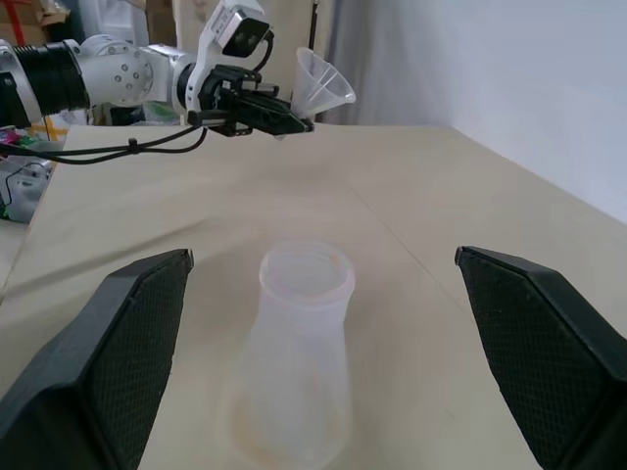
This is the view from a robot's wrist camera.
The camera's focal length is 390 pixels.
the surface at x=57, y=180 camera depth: 49.2 centimetres.
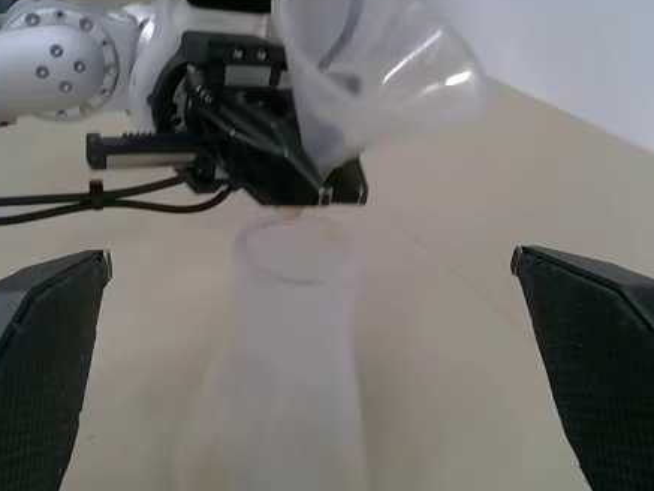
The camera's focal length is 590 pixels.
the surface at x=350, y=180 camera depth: 20.1 centimetres.
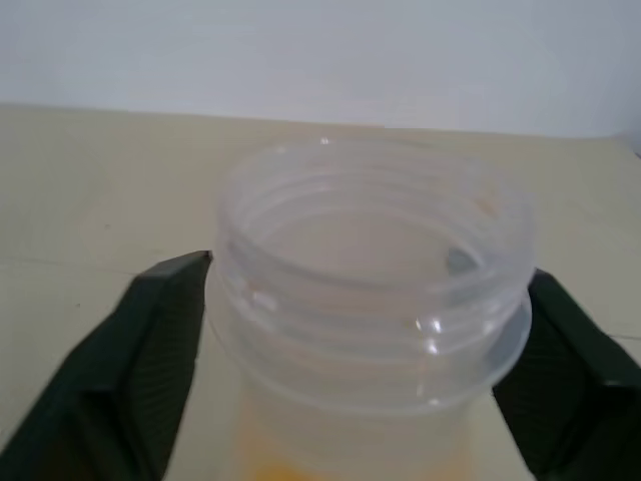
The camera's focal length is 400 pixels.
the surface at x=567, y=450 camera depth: 6.4 centimetres.
